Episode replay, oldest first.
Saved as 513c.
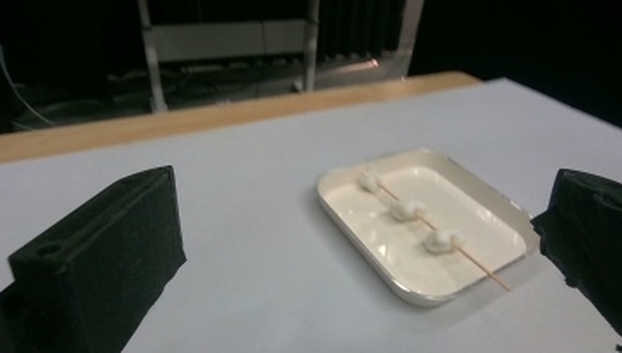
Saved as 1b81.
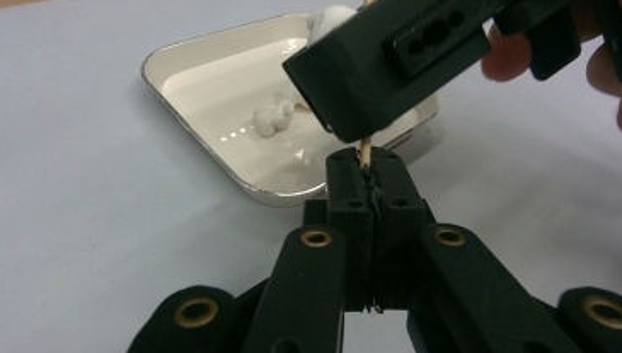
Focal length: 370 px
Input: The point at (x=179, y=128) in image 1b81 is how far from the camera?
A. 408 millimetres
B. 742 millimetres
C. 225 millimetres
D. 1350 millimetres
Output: C
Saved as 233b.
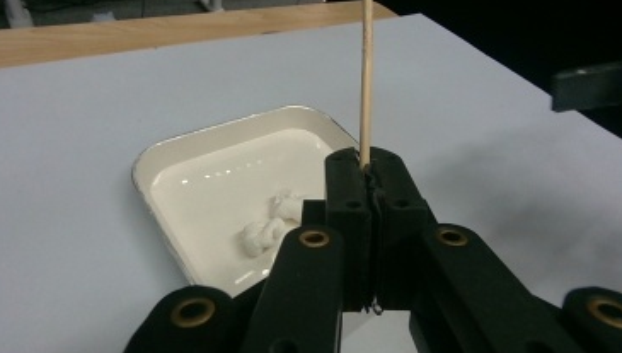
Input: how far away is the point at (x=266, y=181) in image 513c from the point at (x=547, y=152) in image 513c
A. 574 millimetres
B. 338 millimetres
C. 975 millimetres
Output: B
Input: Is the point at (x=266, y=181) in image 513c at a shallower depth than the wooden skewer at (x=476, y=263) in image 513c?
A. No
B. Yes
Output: A
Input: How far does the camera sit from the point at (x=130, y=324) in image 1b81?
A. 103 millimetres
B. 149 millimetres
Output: B
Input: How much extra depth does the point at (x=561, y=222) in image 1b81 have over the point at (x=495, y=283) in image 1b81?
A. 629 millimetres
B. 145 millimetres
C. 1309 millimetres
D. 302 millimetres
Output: B
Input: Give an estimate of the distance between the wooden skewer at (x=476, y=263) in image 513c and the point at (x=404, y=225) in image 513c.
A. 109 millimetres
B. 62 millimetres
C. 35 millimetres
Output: B
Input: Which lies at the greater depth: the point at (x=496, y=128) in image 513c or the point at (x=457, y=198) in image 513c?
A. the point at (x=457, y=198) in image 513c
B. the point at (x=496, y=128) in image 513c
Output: B
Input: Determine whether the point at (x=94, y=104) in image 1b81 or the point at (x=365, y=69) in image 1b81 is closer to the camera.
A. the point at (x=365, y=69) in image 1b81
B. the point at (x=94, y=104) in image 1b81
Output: A
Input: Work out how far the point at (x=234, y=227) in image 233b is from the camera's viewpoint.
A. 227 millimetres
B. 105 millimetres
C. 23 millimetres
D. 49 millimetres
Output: A
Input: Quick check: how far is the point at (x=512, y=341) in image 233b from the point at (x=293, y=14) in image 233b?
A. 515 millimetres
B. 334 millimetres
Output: A
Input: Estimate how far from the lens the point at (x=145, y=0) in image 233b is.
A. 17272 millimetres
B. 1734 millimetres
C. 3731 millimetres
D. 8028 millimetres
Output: B
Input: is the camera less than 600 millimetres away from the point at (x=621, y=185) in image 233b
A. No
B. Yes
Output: B
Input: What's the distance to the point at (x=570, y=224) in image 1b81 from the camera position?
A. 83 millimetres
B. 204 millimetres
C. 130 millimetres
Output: B
